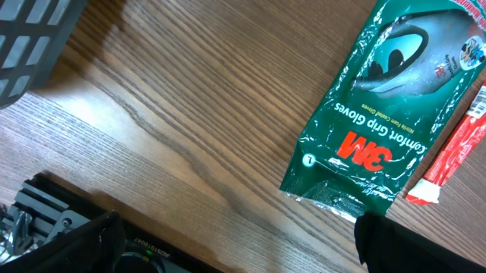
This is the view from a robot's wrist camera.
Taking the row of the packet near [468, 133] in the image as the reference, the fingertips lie below it.
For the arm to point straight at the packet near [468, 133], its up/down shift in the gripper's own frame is 42 millimeters down.
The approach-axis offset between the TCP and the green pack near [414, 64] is 172 millimeters.
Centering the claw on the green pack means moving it 165 millimeters right and 32 millimeters up.
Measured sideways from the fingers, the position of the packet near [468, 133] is 248 millimeters right.
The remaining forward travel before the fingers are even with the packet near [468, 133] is 173 millimeters.
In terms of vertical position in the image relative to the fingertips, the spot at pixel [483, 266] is further down.
